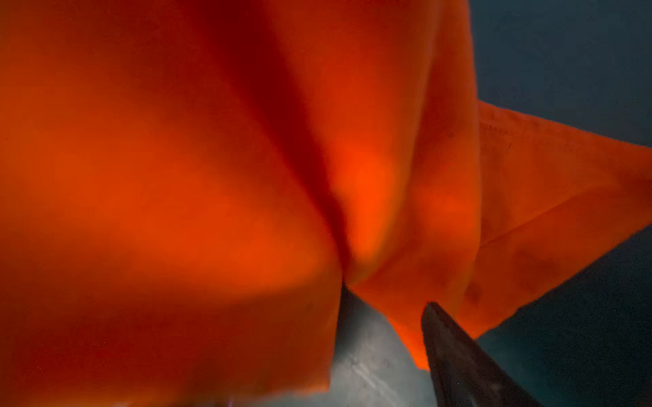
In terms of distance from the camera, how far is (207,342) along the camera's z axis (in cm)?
7.3

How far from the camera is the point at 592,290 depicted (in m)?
0.148

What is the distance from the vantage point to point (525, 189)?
0.566 feet

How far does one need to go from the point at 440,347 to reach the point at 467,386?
14mm

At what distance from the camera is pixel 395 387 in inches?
6.84

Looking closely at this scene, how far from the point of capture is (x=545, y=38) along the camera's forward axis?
0.642 feet

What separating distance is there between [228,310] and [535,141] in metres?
0.242

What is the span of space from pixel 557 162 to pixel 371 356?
0.655 feet

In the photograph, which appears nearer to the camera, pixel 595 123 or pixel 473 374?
pixel 473 374

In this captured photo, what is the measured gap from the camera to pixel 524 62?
0.197 meters

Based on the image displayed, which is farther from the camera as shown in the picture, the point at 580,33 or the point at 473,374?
the point at 580,33

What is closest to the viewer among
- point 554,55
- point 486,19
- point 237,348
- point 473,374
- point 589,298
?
point 473,374

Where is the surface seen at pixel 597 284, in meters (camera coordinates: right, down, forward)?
(0.176, 0.055, 0.148)

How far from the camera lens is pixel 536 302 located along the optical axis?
0.157m

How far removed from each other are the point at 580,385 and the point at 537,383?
0.072ft

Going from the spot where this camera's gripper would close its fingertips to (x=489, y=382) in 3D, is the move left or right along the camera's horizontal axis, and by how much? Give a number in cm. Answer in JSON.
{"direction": "right", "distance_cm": 4.3}

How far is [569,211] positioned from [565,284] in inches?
1.90

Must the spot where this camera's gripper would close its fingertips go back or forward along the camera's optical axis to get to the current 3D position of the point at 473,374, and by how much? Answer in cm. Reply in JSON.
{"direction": "back", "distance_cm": 3.1}

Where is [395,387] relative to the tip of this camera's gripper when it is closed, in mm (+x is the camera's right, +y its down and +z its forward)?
(54, 87, 79)

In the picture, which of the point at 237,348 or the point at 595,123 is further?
the point at 595,123

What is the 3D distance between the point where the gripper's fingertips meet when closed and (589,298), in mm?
181

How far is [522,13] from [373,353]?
1.018 ft

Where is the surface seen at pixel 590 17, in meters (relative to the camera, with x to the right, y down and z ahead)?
(0.219, -0.137, 0.188)

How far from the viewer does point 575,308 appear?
0.149m

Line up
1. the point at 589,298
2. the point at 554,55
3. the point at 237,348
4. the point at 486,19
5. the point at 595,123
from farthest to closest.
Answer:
the point at 486,19 → the point at 554,55 → the point at 595,123 → the point at 589,298 → the point at 237,348

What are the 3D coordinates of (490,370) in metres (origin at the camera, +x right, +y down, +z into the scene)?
(0.045, 0.046, 0.063)

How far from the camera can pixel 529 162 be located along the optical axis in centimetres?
17.6
